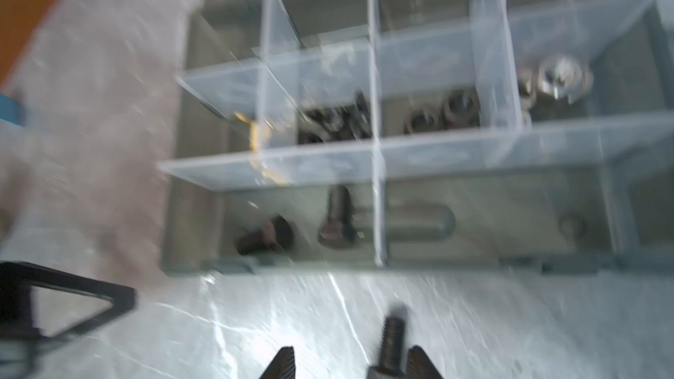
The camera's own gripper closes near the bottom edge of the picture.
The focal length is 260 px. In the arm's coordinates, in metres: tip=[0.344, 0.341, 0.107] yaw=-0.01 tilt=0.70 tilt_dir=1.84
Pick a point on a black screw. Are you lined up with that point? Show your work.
Black screw: at (388, 356)
Spot straight below the gripper: (377, 316)
Error right in the image ≈ 0.009 m
Error up in the image ≈ -0.020 m
Image right, in the arm's axes = (cos(yaw), sin(yaw)) = (cos(-0.01), sin(-0.01)) = (1.000, -0.010)
Image up, in the arm's axes = (-sin(yaw), cos(yaw)) = (0.010, 1.000)
Move = error right · image right + error up · image up = 0.009 · (1.000, -0.010) + (-0.020) · (0.010, 1.000) = (0.009, -0.020) m
Goal = tip + move = (0.344, 0.341) + (0.009, -0.020) = (0.353, 0.321) m
Length of the move = √(0.009² + (-0.020)²) = 0.022 m
Lined up (within 0.02 m)? 0.022 ≥ 0.02, so no
